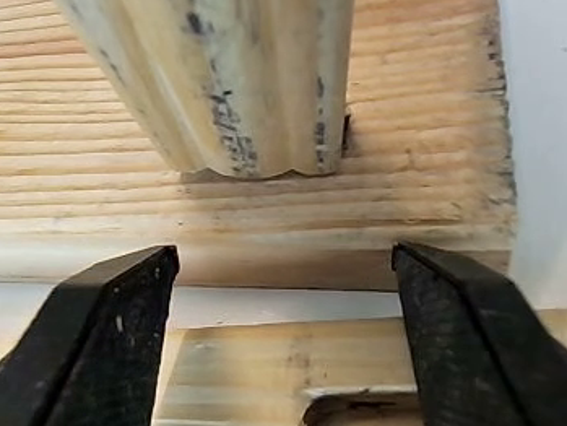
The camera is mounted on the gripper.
**Question:** Camera-to-surface at (125, 350) range?
1: 35 millimeters 2: 74 millimeters
**Answer:** 2

**Question:** depth of the surface at (241, 56)
1: 80 millimeters 2: 151 millimeters 3: 285 millimeters
**Answer:** 1

**Question:** Give an estimate of the distance between the surface at (353, 256) and the surface at (57, 189).
1: 264 millimeters 2: 496 millimeters 3: 75 millimeters 4: 141 millimeters
**Answer:** 3

